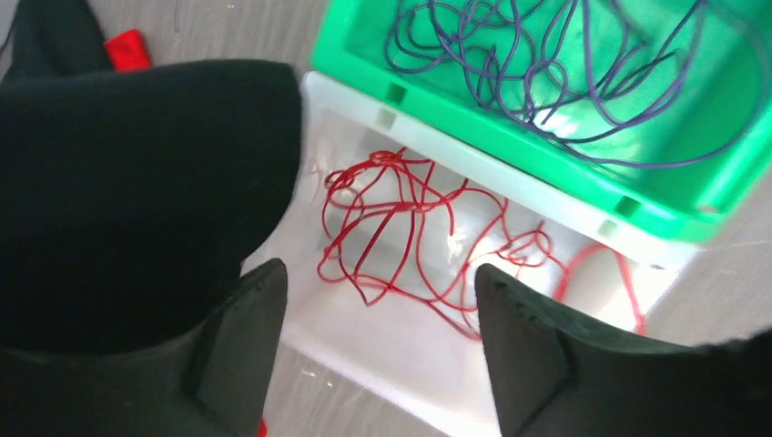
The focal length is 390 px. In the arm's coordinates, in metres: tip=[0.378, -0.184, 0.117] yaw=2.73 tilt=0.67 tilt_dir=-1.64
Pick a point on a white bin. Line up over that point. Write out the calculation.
White bin: pixel (387, 343)
Where the gripper would land: (420, 215)
Offset right in the image ≈ -0.007 m
Offset up in the image ≈ -0.056 m
Image right, in the arm's axes = (cos(yaw), sin(yaw)) = (cos(2.73), sin(2.73)) = (-0.916, 0.400)
Image up, in the arm's axes = (-sin(yaw), cos(yaw)) = (-0.400, -0.916)
Move = offset right × image right + offset up × image up = -0.007 × (-0.916, 0.400) + (-0.056) × (-0.400, -0.916) = (0.029, 0.048) m
Target = tip + move = (0.378, -0.184) + (0.029, 0.048) = (0.407, -0.136) m
Distance to move = √(0.029² + 0.048²) = 0.056 m
Lined up before the move (within 0.02 m)? 0.056 ≥ 0.02, so no
